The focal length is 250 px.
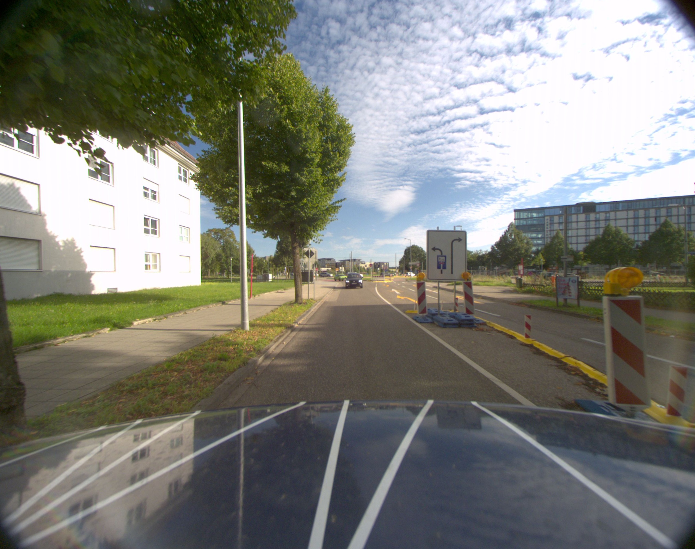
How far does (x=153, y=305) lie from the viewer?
32.1 feet

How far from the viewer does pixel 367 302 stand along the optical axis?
14357mm

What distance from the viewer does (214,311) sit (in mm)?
10193

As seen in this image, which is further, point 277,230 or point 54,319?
point 277,230

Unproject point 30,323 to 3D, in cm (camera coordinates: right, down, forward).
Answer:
(-884, 135, 687)

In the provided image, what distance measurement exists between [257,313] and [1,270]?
11460 millimetres

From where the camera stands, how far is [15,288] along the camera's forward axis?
11000mm

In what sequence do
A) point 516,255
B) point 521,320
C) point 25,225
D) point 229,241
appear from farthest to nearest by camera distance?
point 516,255, point 229,241, point 25,225, point 521,320

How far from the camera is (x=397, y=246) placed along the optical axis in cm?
797

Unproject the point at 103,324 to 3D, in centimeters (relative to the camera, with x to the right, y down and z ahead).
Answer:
(-628, 130, 636)

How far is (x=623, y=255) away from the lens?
56731 millimetres

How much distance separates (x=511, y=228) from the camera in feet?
219

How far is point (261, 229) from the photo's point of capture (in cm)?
1054

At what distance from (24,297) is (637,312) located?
2560 centimetres

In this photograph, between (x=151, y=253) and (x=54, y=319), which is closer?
(x=54, y=319)

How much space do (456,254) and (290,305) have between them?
7.56 m

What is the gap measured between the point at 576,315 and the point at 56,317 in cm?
1736

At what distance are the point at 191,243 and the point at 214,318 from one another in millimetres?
18330

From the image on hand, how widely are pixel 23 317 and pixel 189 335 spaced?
5.95 metres

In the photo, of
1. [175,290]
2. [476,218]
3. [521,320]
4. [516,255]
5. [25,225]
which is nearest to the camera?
[476,218]

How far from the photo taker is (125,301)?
1184 centimetres

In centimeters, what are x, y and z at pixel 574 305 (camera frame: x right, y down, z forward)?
(1023, 140, 1117)

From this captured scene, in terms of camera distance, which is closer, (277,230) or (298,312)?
(298,312)
